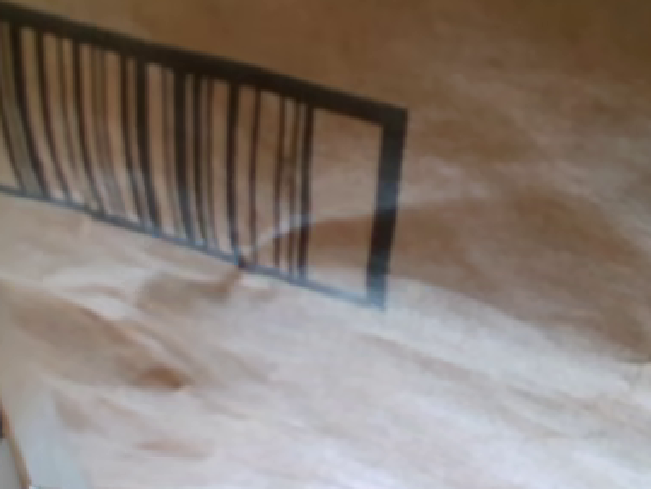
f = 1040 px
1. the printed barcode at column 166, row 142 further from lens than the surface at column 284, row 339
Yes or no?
No
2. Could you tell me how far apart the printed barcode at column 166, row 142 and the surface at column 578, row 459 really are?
About 8.8 centimetres.
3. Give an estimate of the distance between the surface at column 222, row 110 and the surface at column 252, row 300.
Around 3.9 centimetres, point to point.
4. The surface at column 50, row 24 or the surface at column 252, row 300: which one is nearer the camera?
The closer one is the surface at column 50, row 24.
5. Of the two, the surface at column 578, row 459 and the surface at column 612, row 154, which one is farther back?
The surface at column 578, row 459 is further.
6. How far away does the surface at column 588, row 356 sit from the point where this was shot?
Roughly 15.0 centimetres.
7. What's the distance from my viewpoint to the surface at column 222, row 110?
Depth: 14.6 centimetres.
